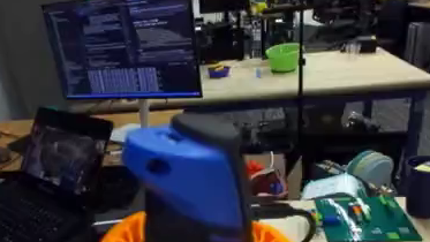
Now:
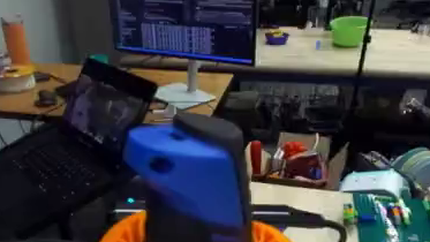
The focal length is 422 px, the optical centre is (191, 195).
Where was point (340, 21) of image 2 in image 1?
[275, 49]
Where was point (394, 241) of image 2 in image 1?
[359, 237]
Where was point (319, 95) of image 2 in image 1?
[267, 120]
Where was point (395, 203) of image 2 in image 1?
[355, 202]
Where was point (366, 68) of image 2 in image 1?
[305, 88]
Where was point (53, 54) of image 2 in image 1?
[2, 114]
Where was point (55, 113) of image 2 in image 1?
[11, 168]
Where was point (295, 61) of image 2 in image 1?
[239, 90]
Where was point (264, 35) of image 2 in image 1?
[207, 70]
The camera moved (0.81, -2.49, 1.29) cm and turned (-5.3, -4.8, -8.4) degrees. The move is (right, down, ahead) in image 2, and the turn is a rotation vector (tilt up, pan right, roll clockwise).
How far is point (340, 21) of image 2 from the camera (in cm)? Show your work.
Same point in image 1: (275, 49)
Lens distortion: small
Without the rotation = (275, 49) rotated by (5.3, 4.8, 8.4) degrees = (341, 17)
Shift in y = 17 - 21 = -4 px, too small to triangulate
Depth by eye ≈ 246.8 cm
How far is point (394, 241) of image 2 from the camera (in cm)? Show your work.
Same point in image 1: (359, 237)
Lens distortion: small
Without the rotation = (359, 237) rotated by (5.3, 4.8, 8.4) degrees = (394, 226)
Shift in y = 226 - 241 = -15 px
Pixels from centre = 226 - 195 = 31 px
Depth = (focal length · move down - pixels from centre · move ahead) / shift = (422 · (-2.49) - 31 · 1.29) / (-15) = (-1050.78 - 39.99) / (-15) = -1090.77 / (-15) = 72.7 cm
